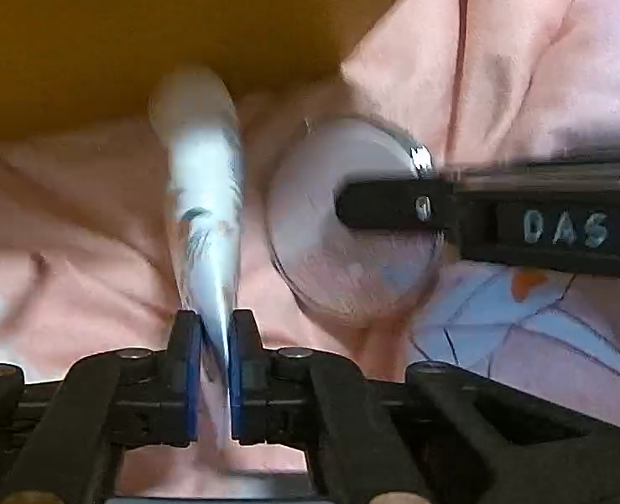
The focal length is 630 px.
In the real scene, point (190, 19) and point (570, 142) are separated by 145 mm, point to point.
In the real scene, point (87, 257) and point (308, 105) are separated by 110 mm, point to point.
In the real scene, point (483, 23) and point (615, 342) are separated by 154 mm, point to point.
